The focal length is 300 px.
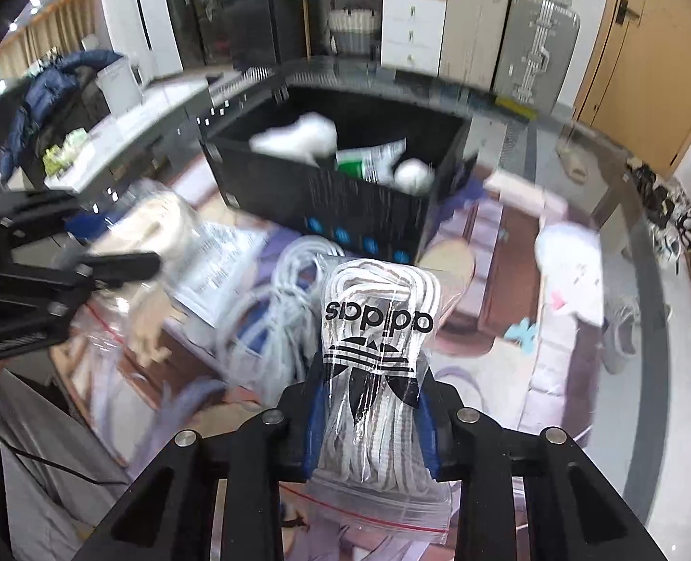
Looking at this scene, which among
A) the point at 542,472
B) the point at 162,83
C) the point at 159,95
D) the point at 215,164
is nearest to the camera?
the point at 542,472

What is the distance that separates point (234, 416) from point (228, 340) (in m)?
0.050

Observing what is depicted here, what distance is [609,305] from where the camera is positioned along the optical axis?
53.2 centimetres

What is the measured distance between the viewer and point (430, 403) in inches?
3.27

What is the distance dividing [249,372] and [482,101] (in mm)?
1688

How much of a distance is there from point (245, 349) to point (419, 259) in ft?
0.420

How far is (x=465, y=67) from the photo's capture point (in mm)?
1148

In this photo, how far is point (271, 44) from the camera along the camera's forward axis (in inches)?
57.87

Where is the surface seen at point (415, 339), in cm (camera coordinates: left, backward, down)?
(-2.5, -10.3, 2.1)

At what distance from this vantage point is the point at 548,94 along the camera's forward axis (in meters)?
0.974

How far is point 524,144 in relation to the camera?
1.049 metres

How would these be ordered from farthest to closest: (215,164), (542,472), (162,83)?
(162,83)
(215,164)
(542,472)

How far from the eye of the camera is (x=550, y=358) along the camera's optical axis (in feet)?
0.523

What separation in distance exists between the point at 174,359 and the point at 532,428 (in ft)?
0.778

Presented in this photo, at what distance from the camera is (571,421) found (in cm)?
13.4

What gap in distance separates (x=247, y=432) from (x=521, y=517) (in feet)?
0.533

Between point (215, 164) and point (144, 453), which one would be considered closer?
point (144, 453)

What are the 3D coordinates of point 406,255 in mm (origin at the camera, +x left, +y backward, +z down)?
(-38, -180, -15)

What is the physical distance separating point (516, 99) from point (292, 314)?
1.592m

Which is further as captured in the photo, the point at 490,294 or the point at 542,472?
the point at 490,294

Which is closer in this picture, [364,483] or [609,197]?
[364,483]

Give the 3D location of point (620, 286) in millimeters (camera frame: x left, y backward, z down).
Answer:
(-762, -556, 9)

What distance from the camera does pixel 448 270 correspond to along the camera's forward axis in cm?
20.0
